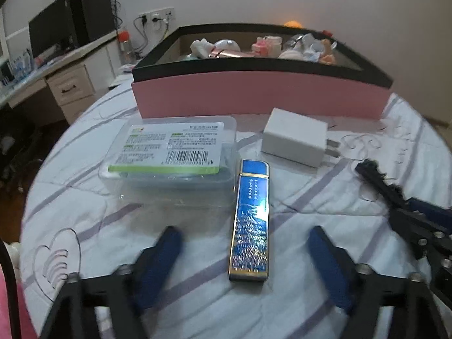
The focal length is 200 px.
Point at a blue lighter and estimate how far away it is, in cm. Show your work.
Location: (250, 221)
Edge pixels: (233, 219), (268, 221)
Span in pixels = sqrt((268 - 233)^2 + (221 - 219)^2) = 35 px
Real span: about 1.9 cm
Distance = focal length * real span / span in pixels = 200 * 1.9 / 35 = 10.9 cm
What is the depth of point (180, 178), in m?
0.101
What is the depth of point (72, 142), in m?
0.160
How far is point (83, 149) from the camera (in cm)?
15.3
